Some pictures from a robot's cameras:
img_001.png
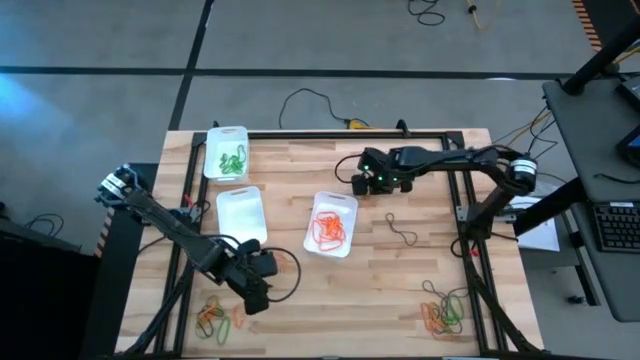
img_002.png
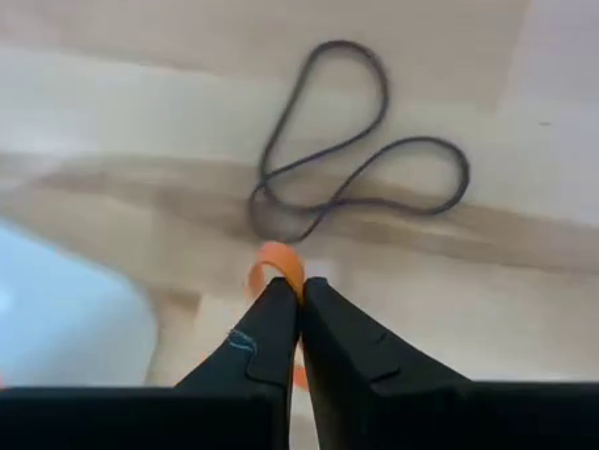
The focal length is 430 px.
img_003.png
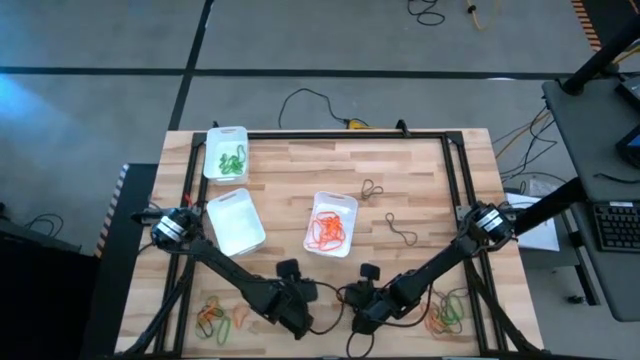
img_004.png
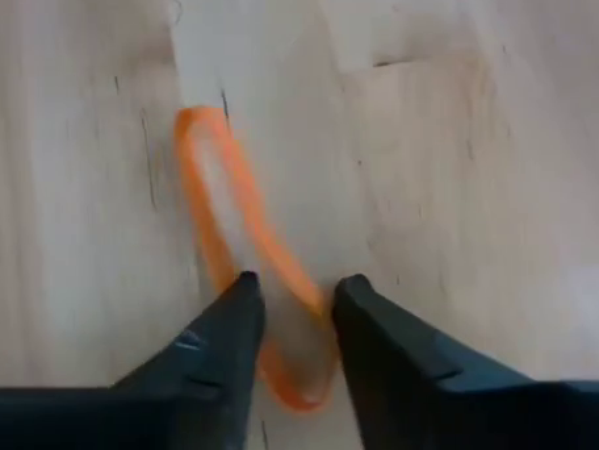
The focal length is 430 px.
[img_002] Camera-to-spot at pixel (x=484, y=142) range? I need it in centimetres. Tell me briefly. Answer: 15.2 cm, roughly.
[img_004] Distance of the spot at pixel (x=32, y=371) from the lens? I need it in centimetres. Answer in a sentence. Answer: Its depth is about 8.2 cm.
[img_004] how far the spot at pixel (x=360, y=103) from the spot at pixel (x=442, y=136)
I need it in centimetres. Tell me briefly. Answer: Approximately 2.1 cm.
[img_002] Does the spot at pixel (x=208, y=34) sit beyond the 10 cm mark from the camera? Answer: yes
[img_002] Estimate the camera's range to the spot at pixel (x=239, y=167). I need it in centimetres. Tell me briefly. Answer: 16.4 cm.
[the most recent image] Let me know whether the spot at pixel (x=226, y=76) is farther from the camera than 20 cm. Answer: no
